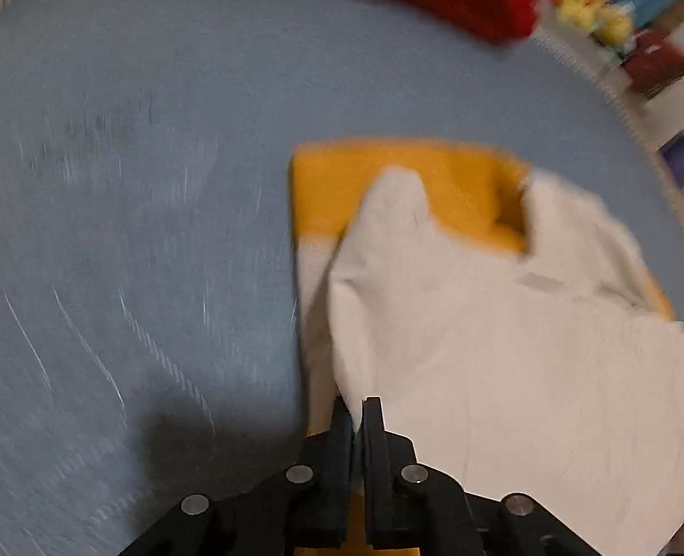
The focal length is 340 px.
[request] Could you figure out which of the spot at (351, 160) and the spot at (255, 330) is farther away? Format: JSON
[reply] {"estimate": "spot at (351, 160)"}
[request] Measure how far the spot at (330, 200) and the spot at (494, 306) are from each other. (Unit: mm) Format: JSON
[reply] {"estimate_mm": 124}
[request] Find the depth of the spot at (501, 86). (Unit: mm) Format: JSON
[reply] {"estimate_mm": 453}
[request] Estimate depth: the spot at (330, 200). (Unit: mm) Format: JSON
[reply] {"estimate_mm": 210}
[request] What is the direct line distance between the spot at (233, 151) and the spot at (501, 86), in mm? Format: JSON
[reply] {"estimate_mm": 459}
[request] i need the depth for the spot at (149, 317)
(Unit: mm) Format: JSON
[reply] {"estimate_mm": 170}
